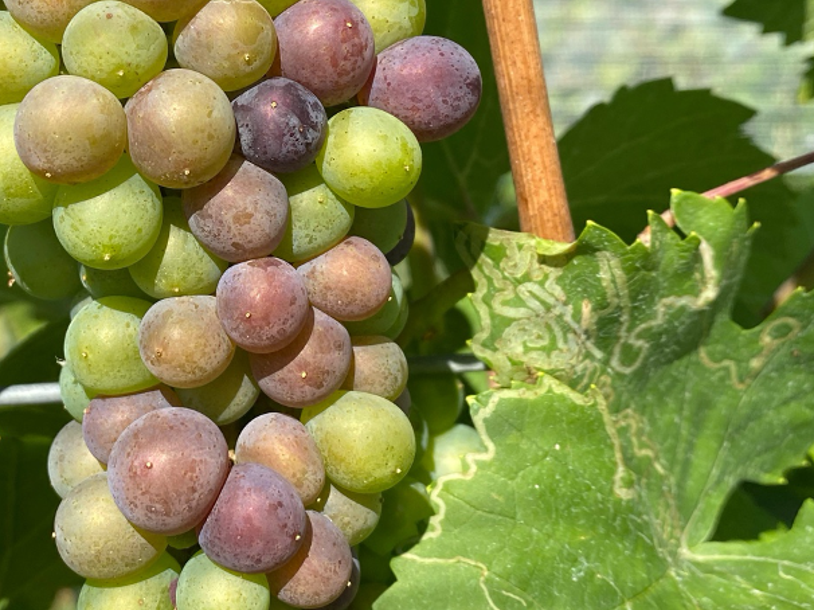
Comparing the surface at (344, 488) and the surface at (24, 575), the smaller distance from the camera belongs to the surface at (344, 488).
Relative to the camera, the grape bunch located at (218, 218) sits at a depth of 24.1 cm.
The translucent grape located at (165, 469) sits 23.7 cm from the camera.
